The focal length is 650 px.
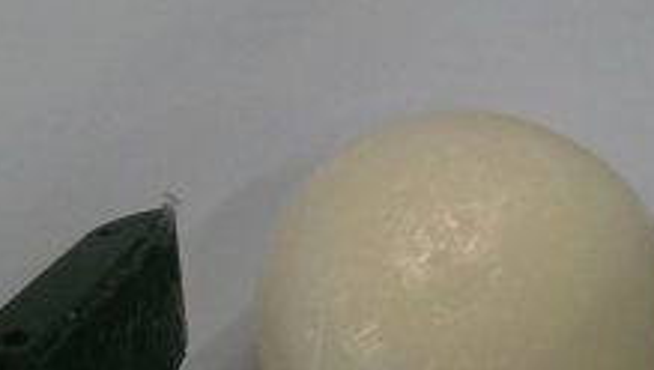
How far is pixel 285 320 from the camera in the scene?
9.4 centimetres

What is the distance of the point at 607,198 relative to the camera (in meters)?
0.101

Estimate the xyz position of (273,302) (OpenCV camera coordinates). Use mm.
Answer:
(-8, 18, 97)

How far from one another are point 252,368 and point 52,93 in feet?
0.264

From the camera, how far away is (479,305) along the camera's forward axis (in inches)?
3.60

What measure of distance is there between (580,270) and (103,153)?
0.104 meters

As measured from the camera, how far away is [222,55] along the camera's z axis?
159mm

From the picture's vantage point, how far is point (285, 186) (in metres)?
0.142

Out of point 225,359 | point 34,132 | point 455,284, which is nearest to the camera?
point 455,284

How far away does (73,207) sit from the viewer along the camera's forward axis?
0.140 m

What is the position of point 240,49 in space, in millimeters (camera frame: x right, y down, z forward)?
(-21, -33, 160)

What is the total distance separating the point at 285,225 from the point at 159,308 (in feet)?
0.080

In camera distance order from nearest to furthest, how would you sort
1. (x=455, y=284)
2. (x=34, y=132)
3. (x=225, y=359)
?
1. (x=455, y=284)
2. (x=225, y=359)
3. (x=34, y=132)

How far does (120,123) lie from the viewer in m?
0.150

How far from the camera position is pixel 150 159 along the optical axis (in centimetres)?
14.6

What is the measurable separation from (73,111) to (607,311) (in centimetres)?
12.1

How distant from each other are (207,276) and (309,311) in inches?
1.76

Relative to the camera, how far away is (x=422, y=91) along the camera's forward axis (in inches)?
6.05

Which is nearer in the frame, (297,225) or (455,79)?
(297,225)

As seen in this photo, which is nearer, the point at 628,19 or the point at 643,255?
the point at 643,255

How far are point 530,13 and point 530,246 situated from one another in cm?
9.1

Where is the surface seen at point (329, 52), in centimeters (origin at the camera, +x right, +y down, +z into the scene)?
(0.1, -3.2, 15.9)

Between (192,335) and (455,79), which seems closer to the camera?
(192,335)
